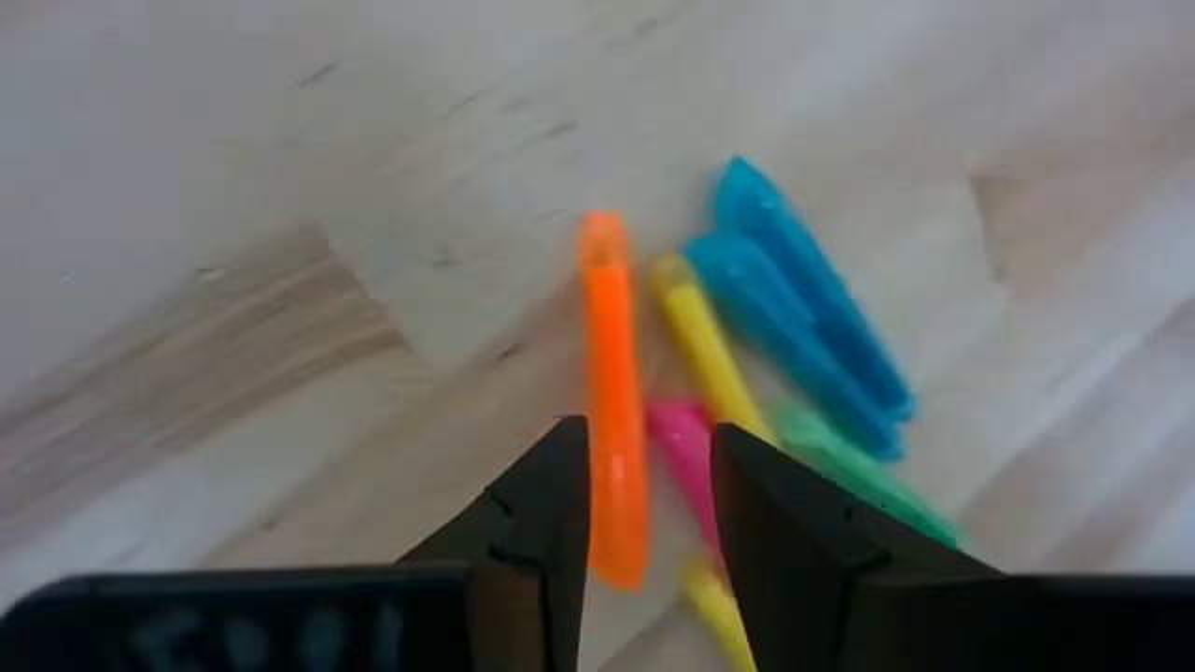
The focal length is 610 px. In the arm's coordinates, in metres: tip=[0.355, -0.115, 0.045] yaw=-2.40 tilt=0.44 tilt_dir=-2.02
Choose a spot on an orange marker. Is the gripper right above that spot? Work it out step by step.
Orange marker: pixel (617, 402)
Spot straight below the gripper: (597, 405)
Gap right in the picture: about 0.004 m
Gap up in the picture: about 0.000 m
Picture right, in the arm's axes = (cos(yaw), sin(yaw)) = (cos(-2.40), sin(-2.40)) = (-0.737, -0.675)
Picture up, in the arm's axes = (-sin(yaw), cos(yaw)) = (0.675, -0.737)
Move = gap right * picture right + gap up * picture up = 0.004 * (-0.737, -0.675) + 0.000 * (0.675, -0.737) = (-0.003, -0.003) m
New position = tip + move = (0.355, -0.115) + (-0.003, -0.003) = (0.352, -0.118) m
Length of the move = sqrt((-0.003)^2 + (-0.003)^2) = 0.004 m
Lined up (within 0.02 m)? 0.004 < 0.02, so yes
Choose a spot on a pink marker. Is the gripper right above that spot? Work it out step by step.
Pink marker: pixel (678, 420)
Spot straight below the gripper: (597, 405)
Gap right in the picture: about 0.020 m
Gap up in the picture: about -0.006 m
Picture right, in the arm's axes = (cos(yaw), sin(yaw)) = (cos(-2.40), sin(-2.40)) = (-0.737, -0.675)
Picture up, in the arm's axes = (-sin(yaw), cos(yaw)) = (0.675, -0.737)
Move = gap right * picture right + gap up * picture up = 0.020 * (-0.737, -0.675) + (-0.006) * (0.675, -0.737) = (-0.019, -0.009) m
New position = tip + move = (0.355, -0.115) + (-0.019, -0.009) = (0.336, -0.124) m
Length of the move = sqrt((-0.019)^2 + (-0.009)^2) = 0.021 m
Lined up (within 0.02 m)? 0.021 >= 0.02, so no
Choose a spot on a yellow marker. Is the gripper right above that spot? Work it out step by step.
Yellow marker: pixel (678, 292)
Spot straight below the gripper: (597, 405)
Gap right in the picture: about 0.019 m
Gap up in the picture: about 0.024 m
Picture right, in the arm's axes = (cos(yaw), sin(yaw)) = (cos(-2.40), sin(-2.40)) = (-0.737, -0.675)
Picture up, in the arm's axes = (-sin(yaw), cos(yaw)) = (0.675, -0.737)
Move = gap right * picture right + gap up * picture up = 0.019 * (-0.737, -0.675) + 0.024 * (0.675, -0.737) = (0.002, -0.031) m
New position = tip + move = (0.355, -0.115) + (0.002, -0.031) = (0.357, -0.146) m
Length of the move = sqrt(0.002^2 + (-0.031)^2) = 0.031 m
Lined up (within 0.02 m)? 0.031 >= 0.02, so no
